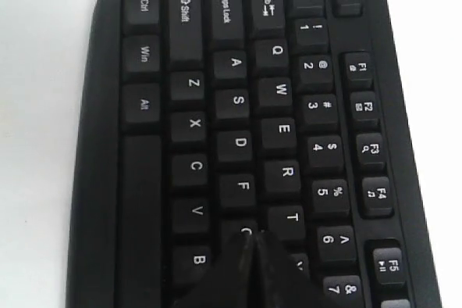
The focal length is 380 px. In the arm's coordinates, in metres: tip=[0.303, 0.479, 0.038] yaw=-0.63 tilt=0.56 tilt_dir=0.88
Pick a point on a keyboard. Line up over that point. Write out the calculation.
Keyboard: pixel (234, 102)
Spot straight below the gripper: (248, 274)
Error right in the picture ≈ -0.007 m
Error up in the picture ≈ 0.073 m
Picture right, in the arm's axes = (cos(yaw), sin(yaw)) = (cos(-0.63), sin(-0.63)) = (0.808, -0.589)
Picture up, in the arm's axes = (-sin(yaw), cos(yaw)) = (0.589, 0.808)
Move = error right × picture right + error up × picture up = -0.007 × (0.808, -0.589) + 0.073 × (0.589, 0.808) = (0.037, 0.063) m
Goal = tip + move = (0.303, 0.479) + (0.037, 0.063) = (0.340, 0.542) m
Distance to move = √(0.037² + 0.063²) = 0.073 m
Already lined up (within 0.02 m)? 0.073 ≥ 0.02, so no
